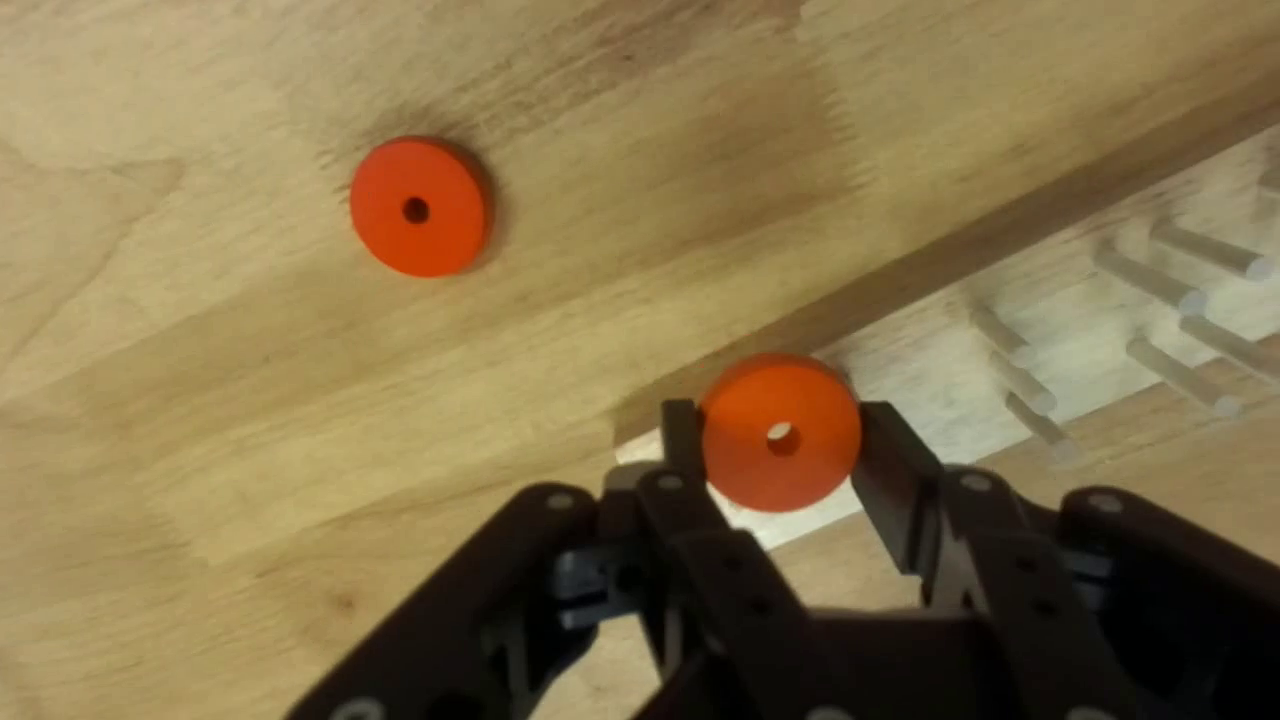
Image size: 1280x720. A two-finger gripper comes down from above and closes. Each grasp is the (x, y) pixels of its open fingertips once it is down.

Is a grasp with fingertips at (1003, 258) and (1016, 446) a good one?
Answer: No

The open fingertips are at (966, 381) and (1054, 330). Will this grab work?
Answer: Yes

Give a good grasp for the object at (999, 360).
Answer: [[958, 391], [1066, 322]]

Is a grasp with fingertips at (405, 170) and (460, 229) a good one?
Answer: No

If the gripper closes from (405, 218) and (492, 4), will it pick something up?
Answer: No

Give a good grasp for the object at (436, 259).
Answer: [[359, 105], [489, 294]]

